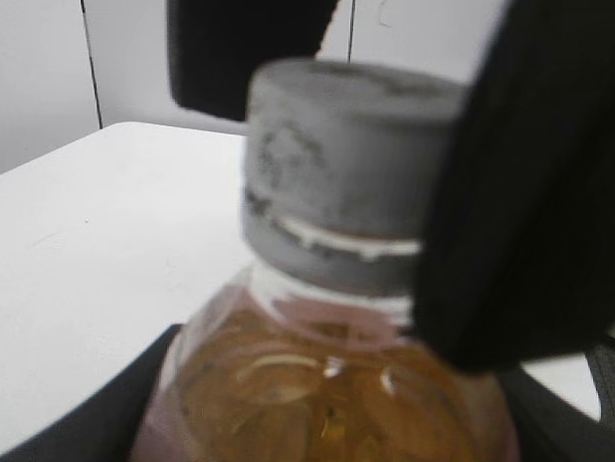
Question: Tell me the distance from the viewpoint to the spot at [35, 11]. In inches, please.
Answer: Depth: 25.9 in.

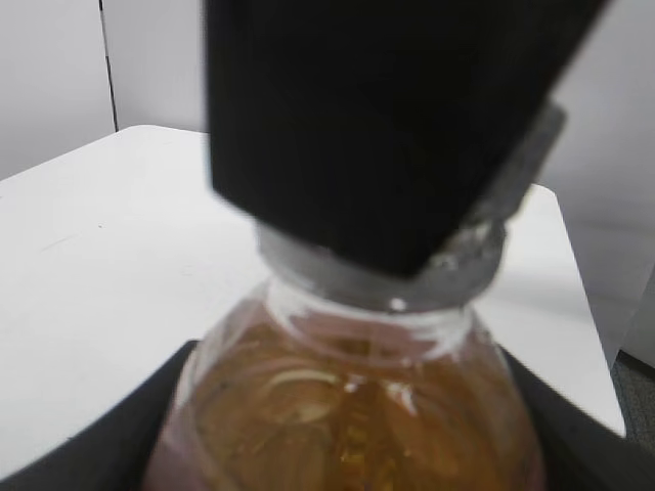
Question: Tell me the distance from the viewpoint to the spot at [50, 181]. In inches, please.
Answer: Depth: 22.0 in.

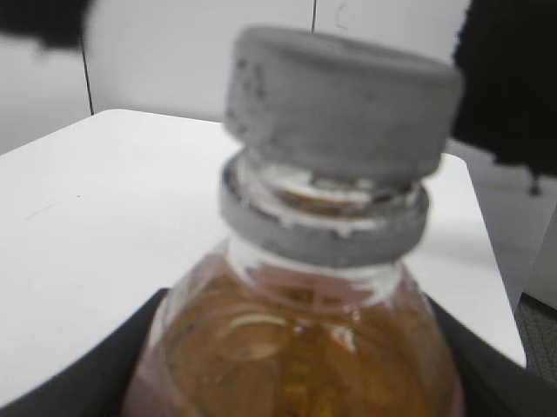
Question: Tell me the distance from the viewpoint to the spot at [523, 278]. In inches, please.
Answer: Depth: 29.5 in.

